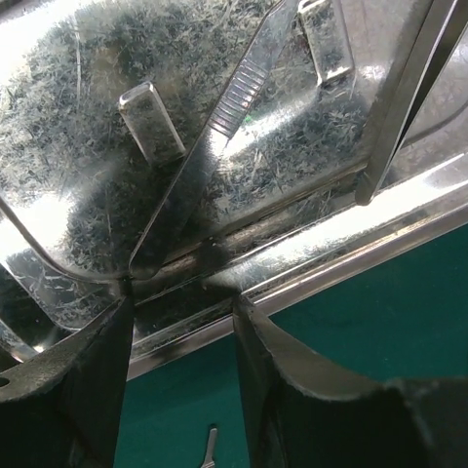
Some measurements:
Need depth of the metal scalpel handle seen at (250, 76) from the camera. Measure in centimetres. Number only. 11.8
